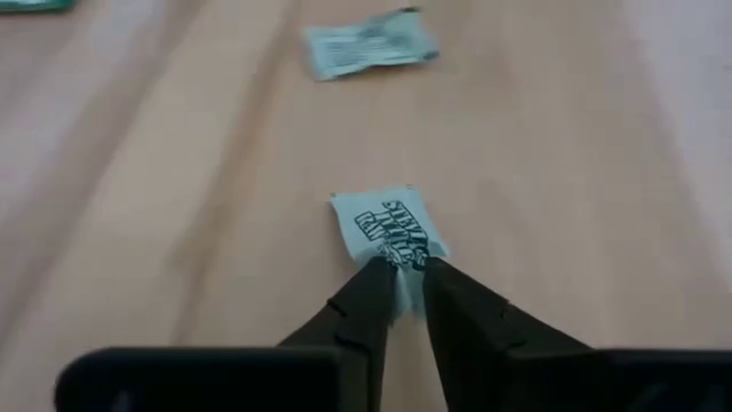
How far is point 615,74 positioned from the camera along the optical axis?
0.19 metres

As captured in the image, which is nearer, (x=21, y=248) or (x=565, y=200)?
(x=21, y=248)

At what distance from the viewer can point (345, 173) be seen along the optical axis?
0.14 meters

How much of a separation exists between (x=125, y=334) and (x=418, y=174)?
0.11m

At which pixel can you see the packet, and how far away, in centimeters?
(383,218), 12.9 centimeters

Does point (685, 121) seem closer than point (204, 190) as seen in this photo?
No

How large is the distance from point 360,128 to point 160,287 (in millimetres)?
94

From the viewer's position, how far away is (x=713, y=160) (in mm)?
167

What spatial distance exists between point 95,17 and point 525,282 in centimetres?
22.1

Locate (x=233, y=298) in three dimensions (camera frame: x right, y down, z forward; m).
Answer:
(-0.042, 0.028, 0.116)

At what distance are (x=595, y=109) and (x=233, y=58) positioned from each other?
0.17 m

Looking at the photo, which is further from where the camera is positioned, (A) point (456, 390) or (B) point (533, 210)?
(B) point (533, 210)

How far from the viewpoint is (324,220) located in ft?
0.43

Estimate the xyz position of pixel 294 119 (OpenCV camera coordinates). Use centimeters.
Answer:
(-3.1, -3.7, 15.4)

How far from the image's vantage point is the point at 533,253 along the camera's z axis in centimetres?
13.5

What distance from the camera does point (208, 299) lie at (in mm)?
115

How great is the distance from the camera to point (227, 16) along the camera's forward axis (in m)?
0.18

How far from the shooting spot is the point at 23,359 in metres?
0.10
